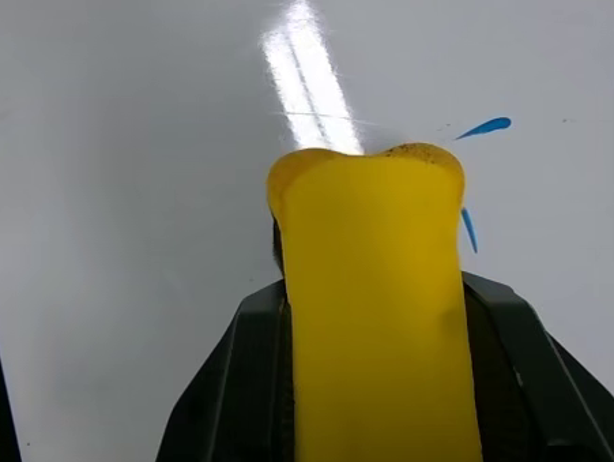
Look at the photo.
camera to the yellow eraser near column 380, row 357 distance pls
Use mm. Answer: 75
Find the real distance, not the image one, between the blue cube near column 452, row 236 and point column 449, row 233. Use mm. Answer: not in the image
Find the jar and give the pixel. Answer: no jar in view
distance from camera to point column 364, row 308? Use mm. Answer: 77
